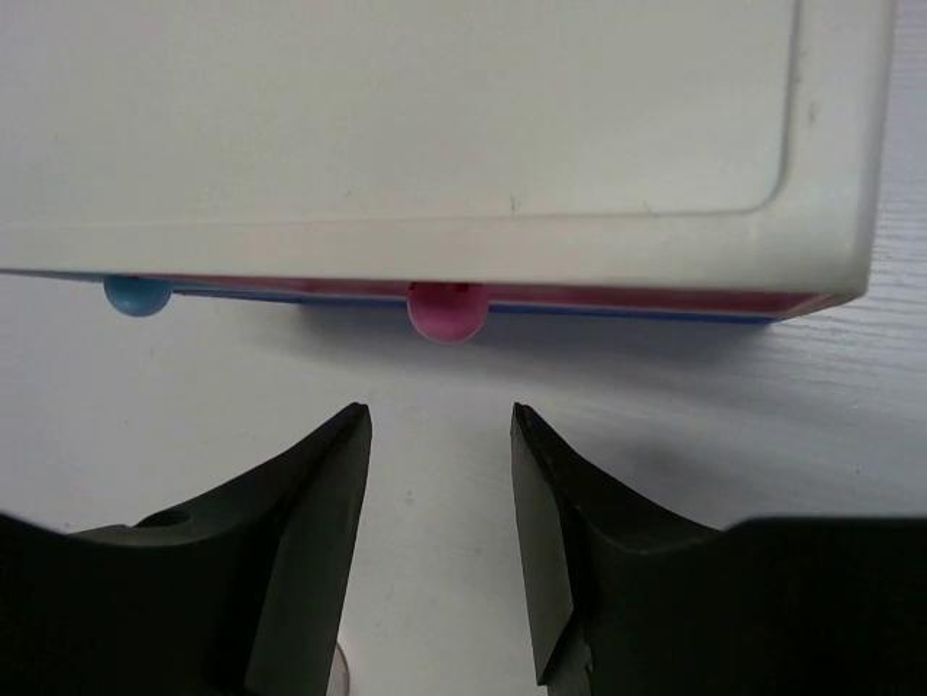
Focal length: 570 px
How far must I push the gripper forward so the fingertips line up with the light blue knob, in centimetres? Just the number.

4.3

Is the light blue knob left or right of the gripper, and by how much, in centimetres? Just the number. Count left as positive.

+9.7

